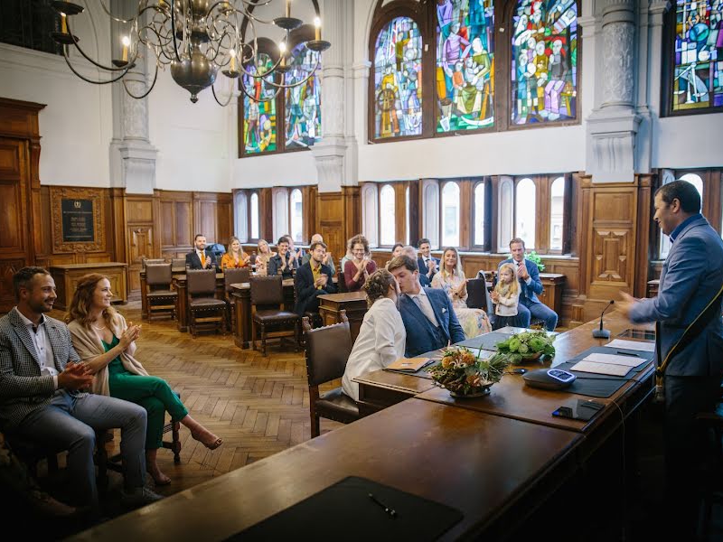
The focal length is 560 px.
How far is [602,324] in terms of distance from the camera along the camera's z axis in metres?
4.25

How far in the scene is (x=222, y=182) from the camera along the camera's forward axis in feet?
45.6

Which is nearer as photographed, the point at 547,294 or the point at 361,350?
the point at 361,350

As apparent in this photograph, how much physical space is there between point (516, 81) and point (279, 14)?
5.98 metres

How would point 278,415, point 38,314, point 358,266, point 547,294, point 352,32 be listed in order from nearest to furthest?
point 38,314 → point 278,415 → point 358,266 → point 547,294 → point 352,32

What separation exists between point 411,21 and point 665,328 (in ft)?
30.3

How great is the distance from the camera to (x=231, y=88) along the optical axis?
1329cm

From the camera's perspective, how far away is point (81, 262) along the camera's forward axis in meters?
11.7

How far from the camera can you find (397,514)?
58.4 inches

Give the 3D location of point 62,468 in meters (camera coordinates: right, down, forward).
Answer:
(-1.93, 1.28, 3.67)

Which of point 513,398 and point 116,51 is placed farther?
point 116,51

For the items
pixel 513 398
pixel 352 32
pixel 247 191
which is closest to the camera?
pixel 513 398

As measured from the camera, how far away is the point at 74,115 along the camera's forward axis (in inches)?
448

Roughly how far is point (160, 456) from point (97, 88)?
1000cm

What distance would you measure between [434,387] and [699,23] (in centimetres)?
764

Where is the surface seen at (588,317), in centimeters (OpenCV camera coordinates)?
(344, 70, 838)

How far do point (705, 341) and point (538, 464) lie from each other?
1402 mm

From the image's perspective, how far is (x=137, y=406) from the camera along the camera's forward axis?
10.5ft

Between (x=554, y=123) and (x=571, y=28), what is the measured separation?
1.45 meters

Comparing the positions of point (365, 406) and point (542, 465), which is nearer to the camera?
point (542, 465)

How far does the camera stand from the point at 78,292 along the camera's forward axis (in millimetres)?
3430

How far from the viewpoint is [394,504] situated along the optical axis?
1544 millimetres

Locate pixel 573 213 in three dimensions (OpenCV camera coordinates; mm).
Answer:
(3399, -920, 8888)
